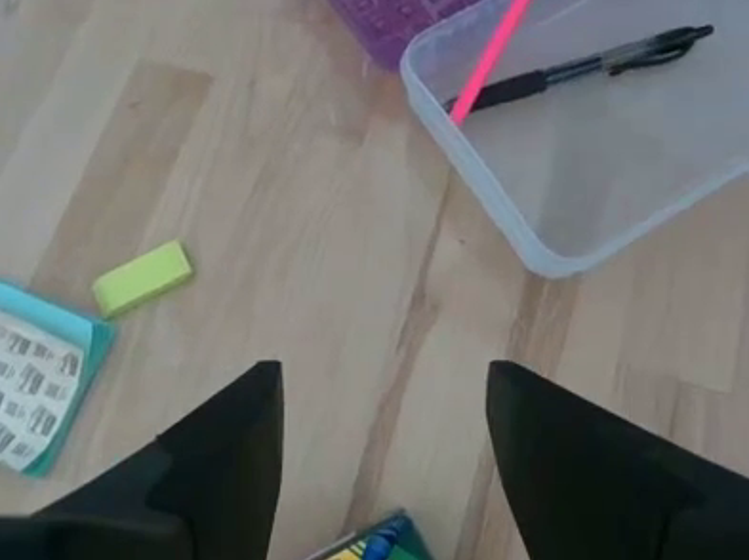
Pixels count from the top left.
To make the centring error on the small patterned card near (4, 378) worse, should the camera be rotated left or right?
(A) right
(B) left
(A)

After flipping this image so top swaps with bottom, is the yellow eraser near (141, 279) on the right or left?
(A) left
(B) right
(A)

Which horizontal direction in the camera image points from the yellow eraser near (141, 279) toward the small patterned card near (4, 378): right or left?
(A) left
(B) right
(A)

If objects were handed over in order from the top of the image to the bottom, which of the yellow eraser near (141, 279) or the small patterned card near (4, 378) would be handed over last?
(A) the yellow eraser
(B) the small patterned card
(B)

